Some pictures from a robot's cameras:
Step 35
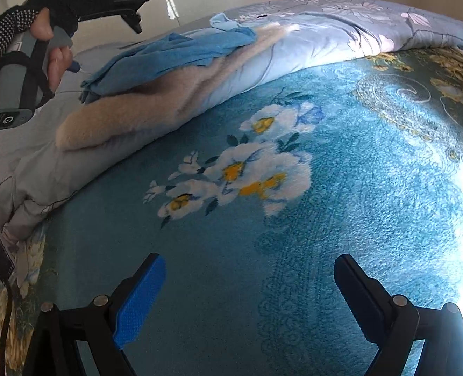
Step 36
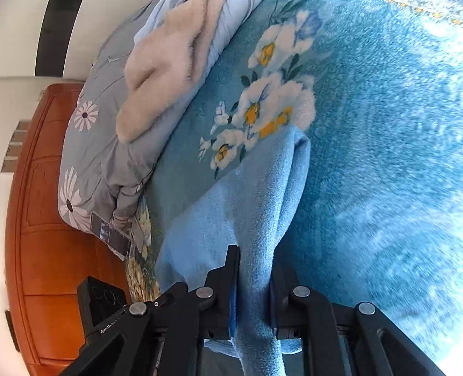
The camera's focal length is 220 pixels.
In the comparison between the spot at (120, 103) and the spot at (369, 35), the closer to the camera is the spot at (369, 35).
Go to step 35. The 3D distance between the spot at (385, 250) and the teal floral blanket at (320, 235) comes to 5.6 cm.
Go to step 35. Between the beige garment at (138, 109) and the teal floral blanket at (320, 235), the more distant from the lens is the beige garment.
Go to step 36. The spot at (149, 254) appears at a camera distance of 51.0 cm.
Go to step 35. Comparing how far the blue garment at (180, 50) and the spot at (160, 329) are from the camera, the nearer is the spot at (160, 329).
